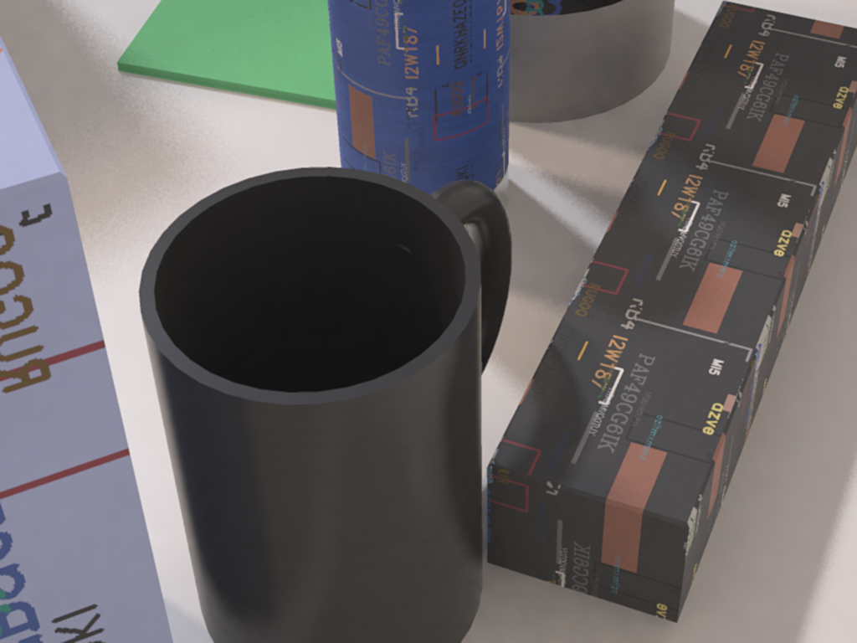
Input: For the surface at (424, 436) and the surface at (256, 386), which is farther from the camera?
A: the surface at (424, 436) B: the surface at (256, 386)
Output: B
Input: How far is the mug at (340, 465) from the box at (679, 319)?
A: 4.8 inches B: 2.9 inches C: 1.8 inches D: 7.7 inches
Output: A
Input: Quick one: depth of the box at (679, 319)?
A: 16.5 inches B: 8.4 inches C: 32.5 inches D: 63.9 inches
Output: A
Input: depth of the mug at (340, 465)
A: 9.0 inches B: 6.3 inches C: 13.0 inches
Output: C
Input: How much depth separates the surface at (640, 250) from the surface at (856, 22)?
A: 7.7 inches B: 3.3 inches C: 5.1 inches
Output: C
